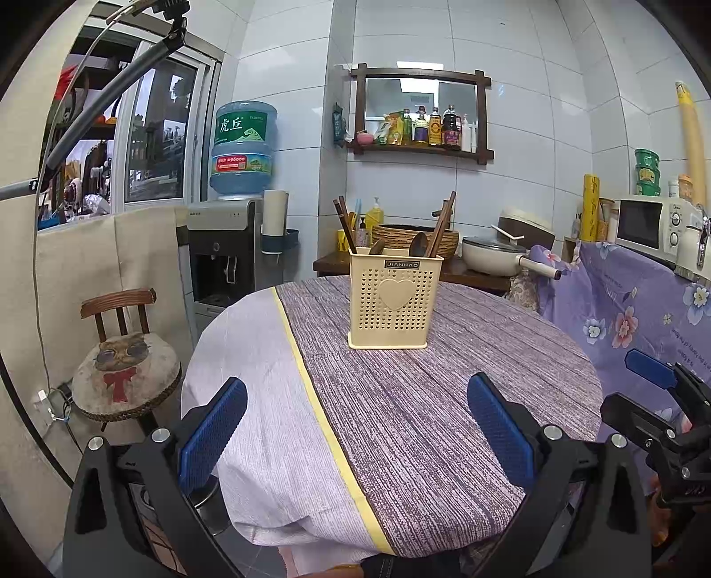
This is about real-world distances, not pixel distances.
Input: what is distance between the spot at pixel (387,176) and the spot at pixel (162,251)
Roughly is fine.
Output: 45 inches.
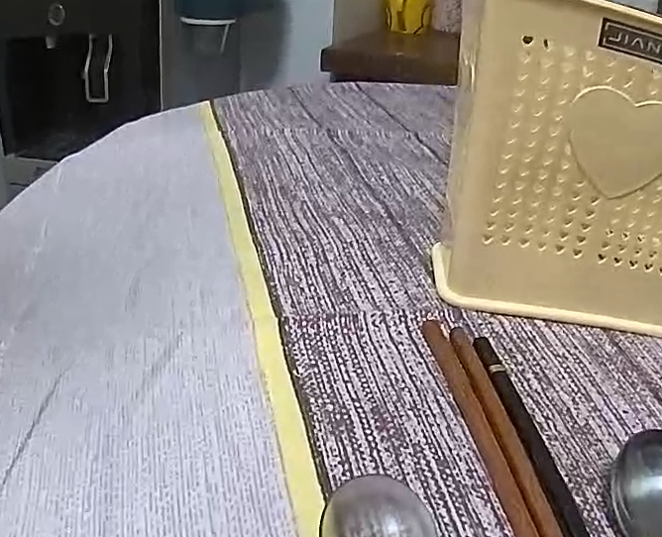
Input: what is distance between the spot at pixel (521,97) and the spot at pixel (29,526)
Roughly is fine.
Output: 9 inches.
